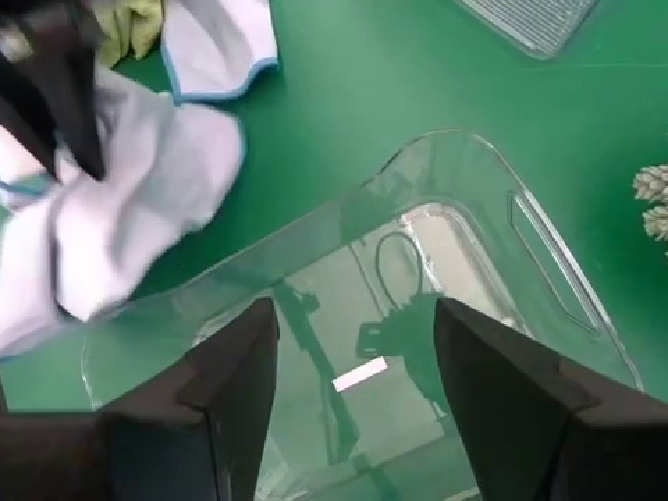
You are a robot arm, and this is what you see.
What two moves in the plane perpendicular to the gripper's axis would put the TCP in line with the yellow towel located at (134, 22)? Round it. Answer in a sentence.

Move the gripper 17 centimeters to the left and 10 centimeters up.

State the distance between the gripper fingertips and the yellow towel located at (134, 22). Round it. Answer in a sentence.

Measured at the fingertips, my distance to the yellow towel is 39 centimeters.

